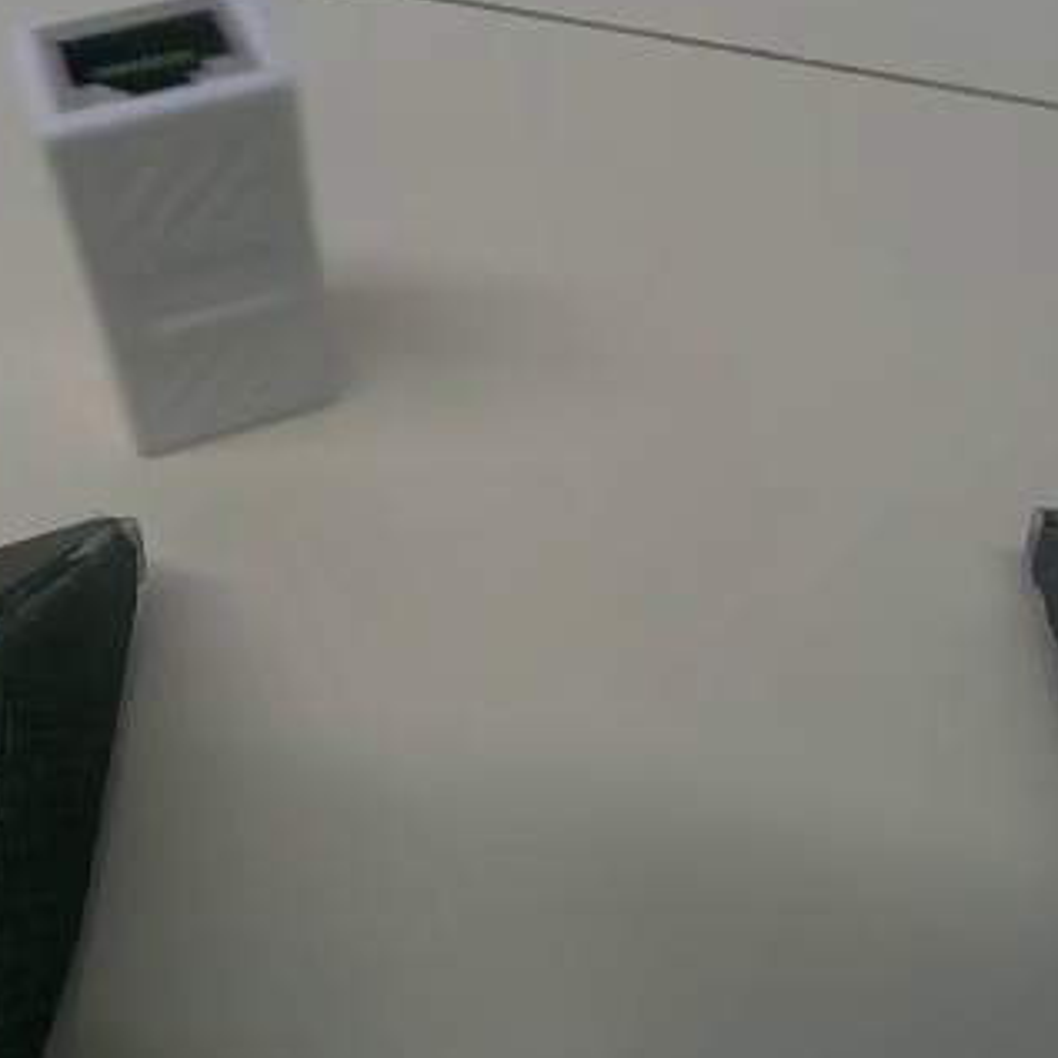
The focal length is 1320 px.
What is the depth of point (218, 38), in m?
0.095
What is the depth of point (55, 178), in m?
0.090
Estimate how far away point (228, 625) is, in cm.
10.2
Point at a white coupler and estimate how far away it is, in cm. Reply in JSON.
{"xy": [181, 221], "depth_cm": 9.5}
